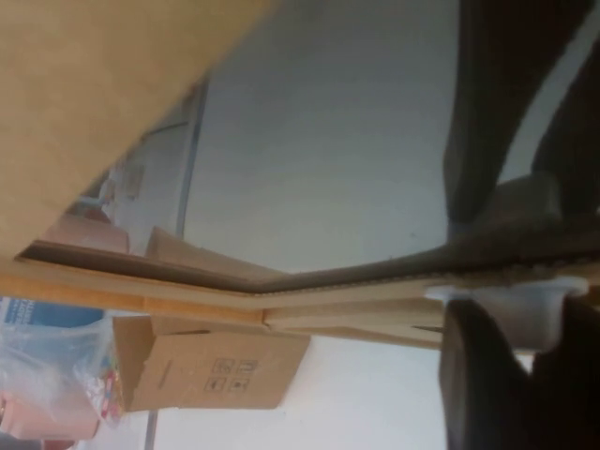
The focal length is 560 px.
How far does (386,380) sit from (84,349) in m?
0.717

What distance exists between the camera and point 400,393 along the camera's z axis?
0.381 m

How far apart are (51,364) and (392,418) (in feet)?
2.399

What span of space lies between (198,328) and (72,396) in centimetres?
65.6

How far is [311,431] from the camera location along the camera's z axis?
0.457 metres

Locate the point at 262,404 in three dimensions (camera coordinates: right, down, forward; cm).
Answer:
(-2.6, 15.0, 49.4)

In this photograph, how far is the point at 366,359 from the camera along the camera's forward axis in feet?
1.376

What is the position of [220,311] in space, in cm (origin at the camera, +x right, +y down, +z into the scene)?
(-2.8, 3.2, 22.4)

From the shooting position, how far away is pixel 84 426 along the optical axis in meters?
1.020

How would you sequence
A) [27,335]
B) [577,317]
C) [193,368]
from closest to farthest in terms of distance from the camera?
[577,317] → [193,368] → [27,335]

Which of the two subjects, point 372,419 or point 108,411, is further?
point 108,411

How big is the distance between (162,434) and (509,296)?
710 millimetres

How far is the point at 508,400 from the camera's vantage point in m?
0.076

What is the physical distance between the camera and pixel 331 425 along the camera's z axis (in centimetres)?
43.7

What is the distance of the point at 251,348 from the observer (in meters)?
0.456

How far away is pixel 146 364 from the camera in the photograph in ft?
1.387

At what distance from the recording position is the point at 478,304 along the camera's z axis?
0.366ft

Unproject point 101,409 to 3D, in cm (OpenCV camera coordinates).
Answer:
(-31.3, 29.1, 93.5)

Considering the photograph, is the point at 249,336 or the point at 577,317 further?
the point at 249,336

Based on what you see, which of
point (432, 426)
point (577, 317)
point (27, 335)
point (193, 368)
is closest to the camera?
point (577, 317)

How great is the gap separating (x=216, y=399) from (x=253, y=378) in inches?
1.37

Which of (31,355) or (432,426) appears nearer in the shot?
(432,426)

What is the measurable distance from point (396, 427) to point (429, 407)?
0.034 meters
